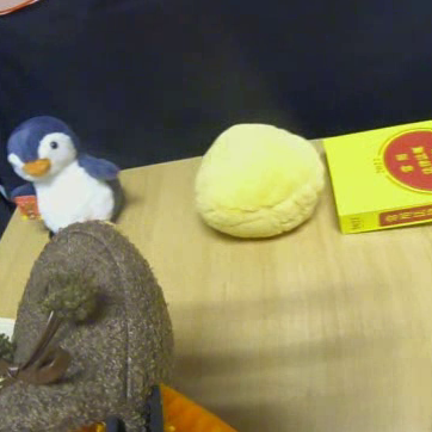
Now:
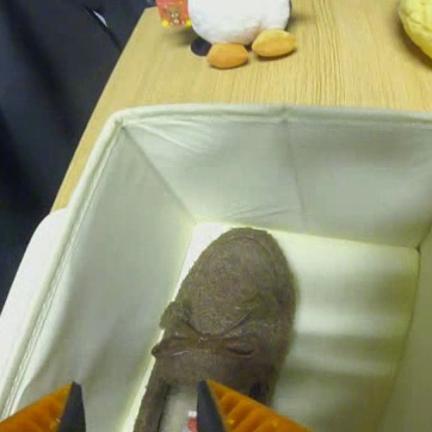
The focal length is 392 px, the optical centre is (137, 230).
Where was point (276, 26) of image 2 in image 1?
[102, 218]
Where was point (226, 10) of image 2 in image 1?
[61, 209]
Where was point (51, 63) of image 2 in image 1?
out of view
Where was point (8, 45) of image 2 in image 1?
out of view
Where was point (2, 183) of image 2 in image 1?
out of view
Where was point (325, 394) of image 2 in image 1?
out of view
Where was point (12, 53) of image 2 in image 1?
out of view
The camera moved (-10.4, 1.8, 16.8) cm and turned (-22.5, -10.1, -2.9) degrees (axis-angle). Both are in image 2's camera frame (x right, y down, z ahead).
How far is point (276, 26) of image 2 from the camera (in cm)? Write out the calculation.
Same point in image 1: (102, 218)
Lens distortion: too large to triangulate
Depth by eye: about 36.9 cm
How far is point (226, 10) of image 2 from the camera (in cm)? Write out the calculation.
Same point in image 1: (61, 209)
Lens distortion: too large to triangulate
Depth by eye: about 35.7 cm
